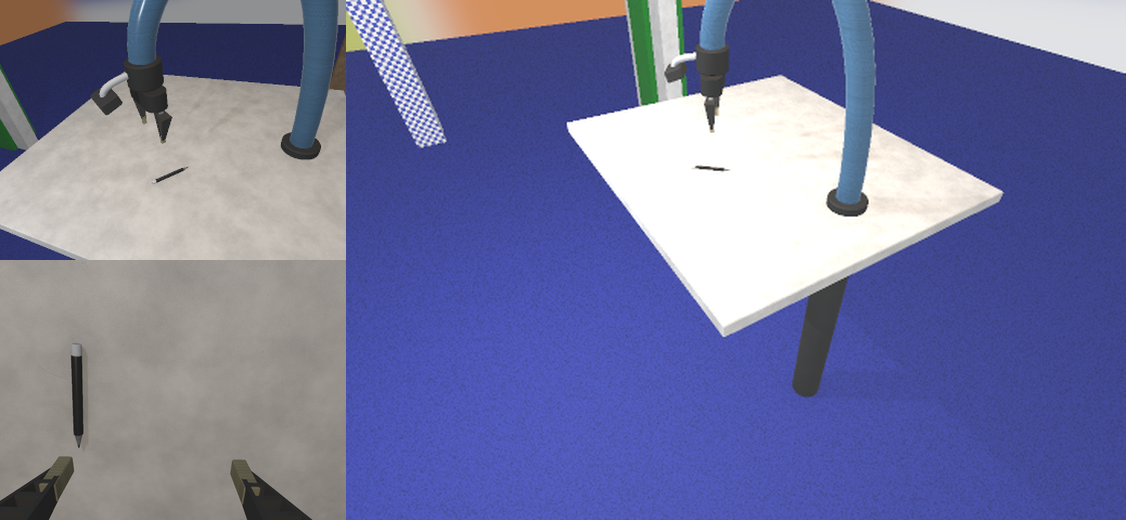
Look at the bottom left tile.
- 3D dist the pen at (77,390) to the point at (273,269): 0.180 meters
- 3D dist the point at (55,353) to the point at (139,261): 0.099 meters
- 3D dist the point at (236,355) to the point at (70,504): 0.225 meters
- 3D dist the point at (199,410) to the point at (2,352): 0.173 meters
